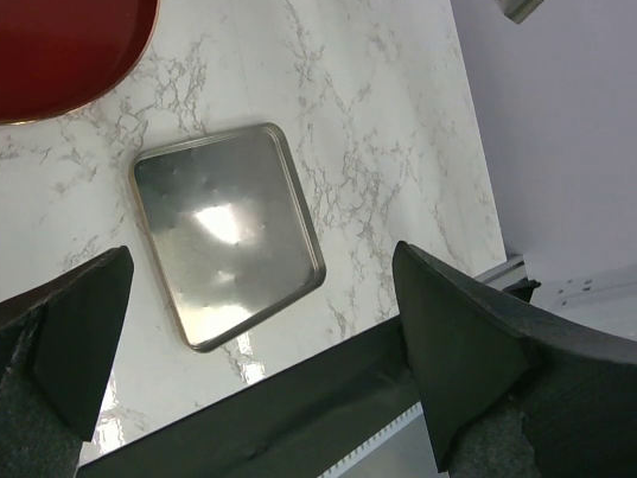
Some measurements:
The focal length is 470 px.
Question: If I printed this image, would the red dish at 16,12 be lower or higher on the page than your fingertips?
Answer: In the image, the red dish at 16,12 appears higher than the fingertips.

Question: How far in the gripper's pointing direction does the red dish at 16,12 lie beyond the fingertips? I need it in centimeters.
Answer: Depth-wise, along the approach, the red dish at 16,12 lies in front of the fingers by 25.6 cm.

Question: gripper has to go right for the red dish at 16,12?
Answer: No

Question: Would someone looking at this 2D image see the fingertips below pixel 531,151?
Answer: Yes.

